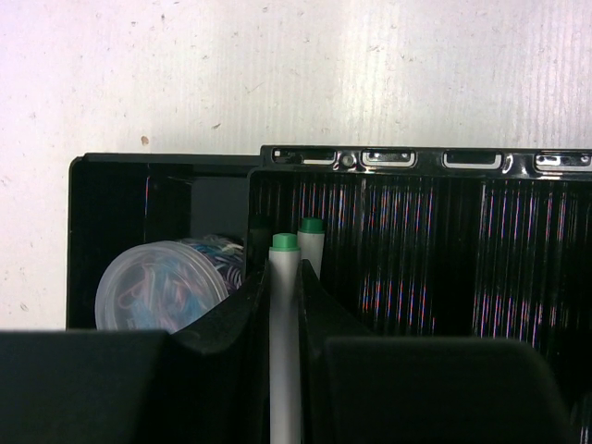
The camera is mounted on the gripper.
distance camera to point column 48, row 307 (millimeters) ... 232
point column 42, row 228 z-depth (millimeters) ... 232
z offset point column 39, row 196 from point column 329, row 37 (millimeters) ... 54
point column 42, row 228 → point column 49, row 74 length (millimeters) ... 99
deeper object, point column 381, row 54 vs point column 62, row 62 ... point column 62, row 62
point column 49, row 74 depth estimate (millimeters) ... 227
Euclidean point column 329, row 37–point column 62, row 62 (millimeters) ... 171
